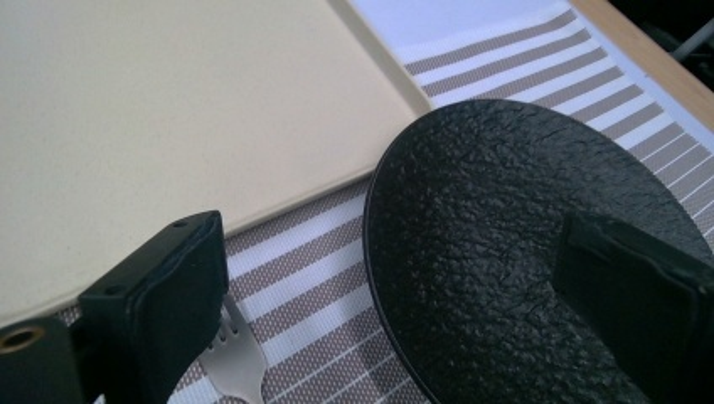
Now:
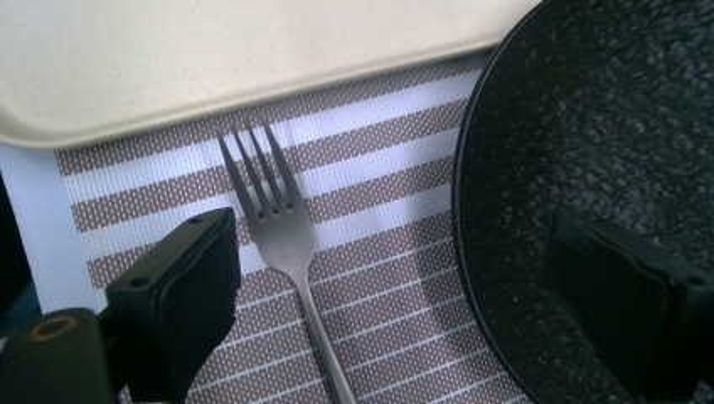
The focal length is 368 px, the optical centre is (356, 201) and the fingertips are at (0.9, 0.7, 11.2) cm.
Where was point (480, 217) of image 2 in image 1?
[399, 298]
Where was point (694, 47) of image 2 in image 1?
[512, 146]
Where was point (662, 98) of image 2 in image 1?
[507, 181]
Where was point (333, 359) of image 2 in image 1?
out of view
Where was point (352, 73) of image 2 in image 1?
[270, 211]
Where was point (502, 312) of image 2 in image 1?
[442, 376]
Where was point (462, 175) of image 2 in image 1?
[373, 267]
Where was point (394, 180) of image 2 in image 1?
[324, 289]
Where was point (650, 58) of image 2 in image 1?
[487, 157]
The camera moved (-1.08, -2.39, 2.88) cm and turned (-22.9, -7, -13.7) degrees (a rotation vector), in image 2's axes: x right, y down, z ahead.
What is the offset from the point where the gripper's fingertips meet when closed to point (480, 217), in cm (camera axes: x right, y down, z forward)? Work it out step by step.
In image 1: (399, 298)
Lens distortion: small
Without the rotation = (399, 298) rotated by (22.9, 7, 13.7) degrees = (437, 163)
Parallax in y = 163 - 217 = -54 px
Pixels from centre = 163 - 201 = -38 px
Depth = (focal length * move down - pixels from centre * move ahead) / parallax = (368 * (-2.39) - (-38) * 2.88) / (-54) = (-879.52 - (-109.44)) / (-54) = -770.08 / (-54) = 14.3 cm
Right of the camera = (x - centre x) * depth / focal length = (480 - 356) * 14.3 / 368 = 4.8 cm
Down from the camera = (y - centre y) * depth / focal length = (217 - 201) * 14.3 / 368 = 0.6 cm
From the fingertips = (right, down, depth) - fingertips = (4.8, 0.6, 14.3) - (0.9, 0.7, 11.2) = (3.9, -0.1, 3.1) cm
If I closed now, would that point be between the fingertips? no
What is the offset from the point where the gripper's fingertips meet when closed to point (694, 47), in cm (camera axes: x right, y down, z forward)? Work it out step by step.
In image 1: (512, 146)
Lens distortion: small
Without the rotation = (512, 146) rotated by (22.9, 7, 13.7) degrees = (626, 24)
Parallax in x = 626 - 694 = -68 px
Pixels from centre = 626 - 356 = 270 px
Depth = (focal length * move right - pixels from centre * move ahead) / parallax = (368 * (-1.08) - 270 * 2.88) / (-68) = (-397.44 - 777.6) / (-68) = -1175.04 / (-68) = 17.3 cm
Right of the camera = (x - centre x) * depth / focal length = (694 - 356) * 17.3 / 368 = 15.9 cm
Down from the camera = (y - centre y) * depth / focal length = (47 - 201) * 17.3 / 368 = -7.2 cm
From the fingertips = (right, down, depth) - fingertips = (15.9, -7.2, 17.3) - (0.9, 0.7, 11.2) = (15.0, -7.9, 6.1) cm
If I closed now, would that point be between the fingertips? no
